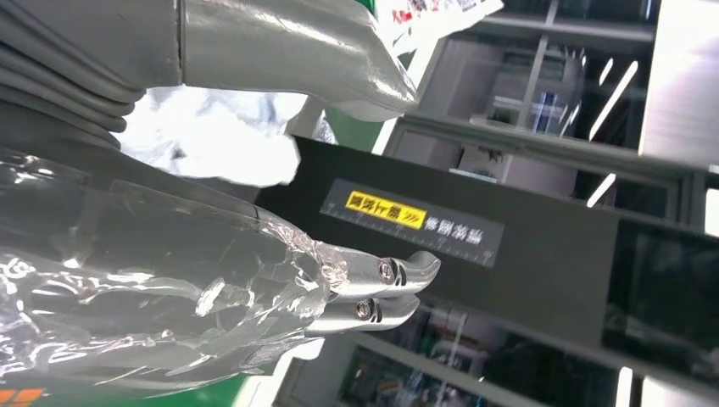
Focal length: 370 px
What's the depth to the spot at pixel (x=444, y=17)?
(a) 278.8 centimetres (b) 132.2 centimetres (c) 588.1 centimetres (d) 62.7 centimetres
d
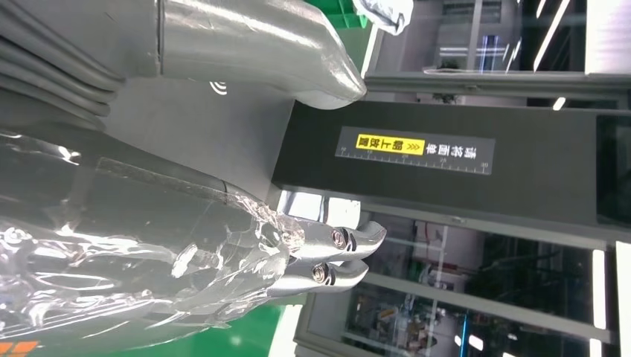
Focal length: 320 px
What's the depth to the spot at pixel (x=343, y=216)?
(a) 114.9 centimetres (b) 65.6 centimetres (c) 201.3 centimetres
b
